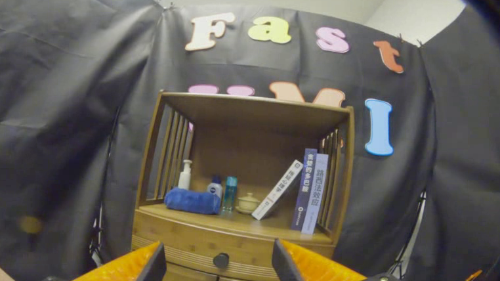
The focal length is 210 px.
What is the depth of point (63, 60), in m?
0.578
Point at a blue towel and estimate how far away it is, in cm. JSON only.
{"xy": [197, 201], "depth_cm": 63.8}
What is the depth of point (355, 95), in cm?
85.8
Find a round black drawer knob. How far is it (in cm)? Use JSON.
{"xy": [220, 260], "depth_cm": 46.4}
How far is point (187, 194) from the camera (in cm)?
65.6
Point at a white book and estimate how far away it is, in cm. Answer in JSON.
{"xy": [292, 172], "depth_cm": 64.5}
